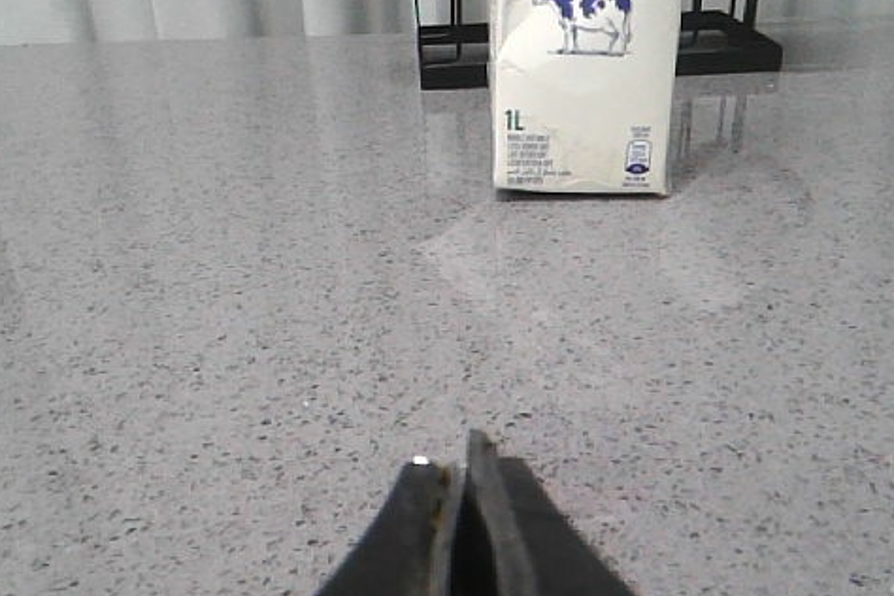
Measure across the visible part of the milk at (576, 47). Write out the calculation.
Actual span ≈ 7.2 cm
Endpoints: (491, 47), (678, 47)
Span in pixels = 678 − 491 = 187 px
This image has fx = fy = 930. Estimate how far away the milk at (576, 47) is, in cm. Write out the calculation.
Depth = focal length × actual span / span in pixels = 930 × 7.2 / 187 = 35.8 cm
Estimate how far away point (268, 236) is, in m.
0.375
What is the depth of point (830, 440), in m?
0.241
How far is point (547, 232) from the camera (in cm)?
36.7
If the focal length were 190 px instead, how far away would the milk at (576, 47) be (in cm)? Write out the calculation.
Depth = focal length × actual span / span in pixels = 190 × 7.2 / 187 = 7.3 cm
